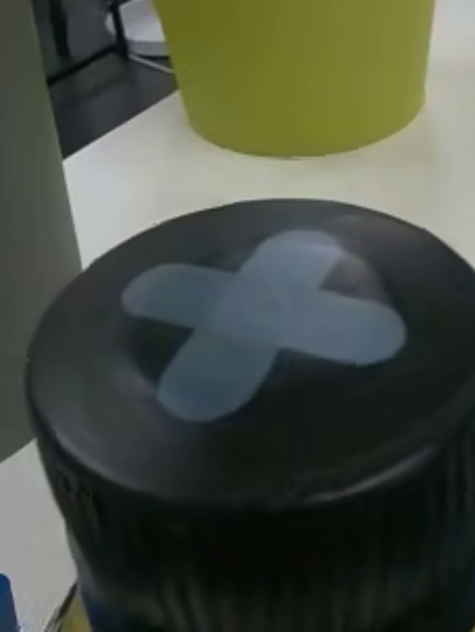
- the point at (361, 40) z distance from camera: 0.453 m
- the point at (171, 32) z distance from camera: 0.491 m
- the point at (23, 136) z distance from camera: 0.291 m
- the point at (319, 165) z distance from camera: 0.483 m
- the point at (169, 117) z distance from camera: 0.556 m
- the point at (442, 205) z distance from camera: 0.436 m
